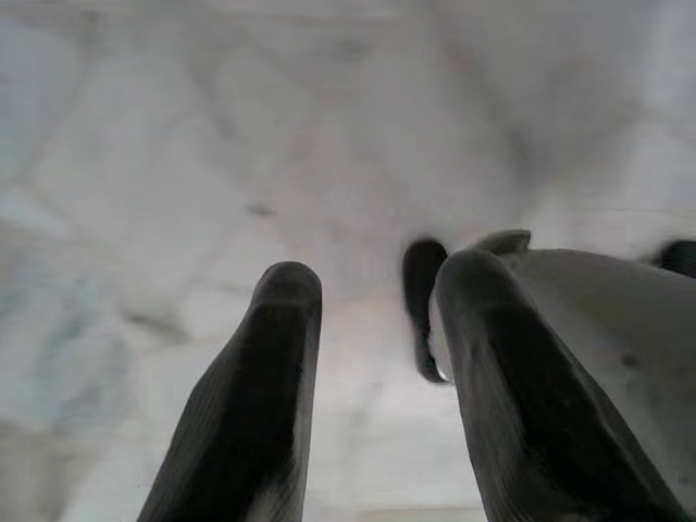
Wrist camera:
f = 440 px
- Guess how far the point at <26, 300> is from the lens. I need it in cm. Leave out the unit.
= 71.2
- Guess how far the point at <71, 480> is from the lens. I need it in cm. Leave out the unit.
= 73.8
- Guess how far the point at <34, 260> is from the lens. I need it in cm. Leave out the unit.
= 70.7
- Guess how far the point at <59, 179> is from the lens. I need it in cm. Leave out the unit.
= 70.0
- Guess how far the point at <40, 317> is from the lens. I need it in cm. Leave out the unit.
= 71.1
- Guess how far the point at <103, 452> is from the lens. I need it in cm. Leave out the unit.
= 72.3
